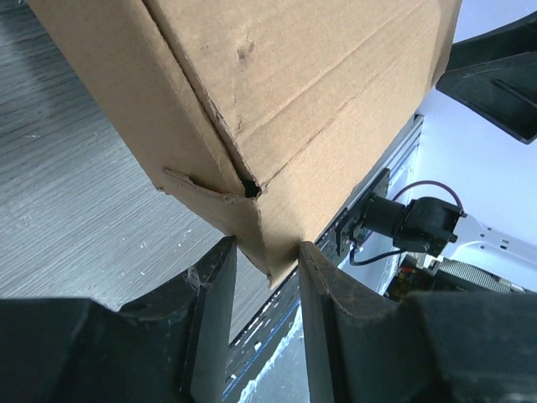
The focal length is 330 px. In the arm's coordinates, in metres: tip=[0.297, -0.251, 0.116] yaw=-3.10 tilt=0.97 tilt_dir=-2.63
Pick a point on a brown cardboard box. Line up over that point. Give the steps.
Brown cardboard box: pixel (254, 108)
Where the gripper would land: (263, 240)
Gap right in the picture ≈ -0.020 m
Gap up in the picture ≈ 0.064 m
Picture right, in the arm's axes = (cos(yaw), sin(yaw)) = (cos(-3.10), sin(-3.10)) = (-0.999, -0.042)
Picture up, in the arm's axes = (-sin(yaw), cos(yaw)) = (0.042, -0.999)
Move = gap right · picture right + gap up · picture up = -0.020 · (-0.999, -0.042) + 0.064 · (0.042, -0.999) = (0.023, -0.063) m
Goal = tip + move = (0.297, -0.251) + (0.023, -0.063) = (0.320, -0.314) m
Length of the move = √(0.023² + (-0.063)²) = 0.067 m
Already lined up (within 0.02 m)? 0.067 ≥ 0.02, so no
